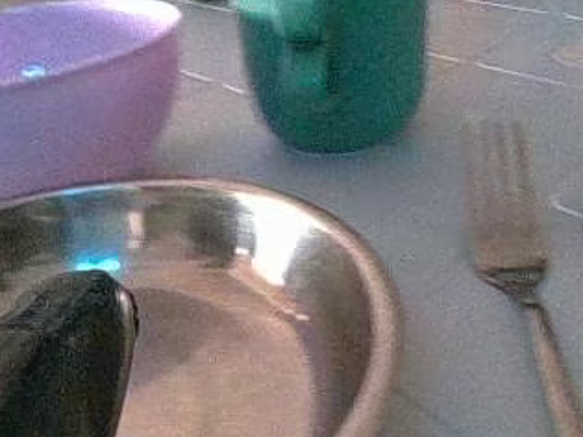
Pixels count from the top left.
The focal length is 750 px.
The range from the camera to pixel column 459, row 113 is 34.6 centimetres.
The range from the camera to pixel column 396, row 47 is 28.2 centimetres.
The range from the camera to pixel column 459, row 219 is 25.8 centimetres.
The range from the camera to pixel column 459, row 223 is 25.5 centimetres.
The range from the camera to pixel column 443, row 349 is 19.6 centimetres.
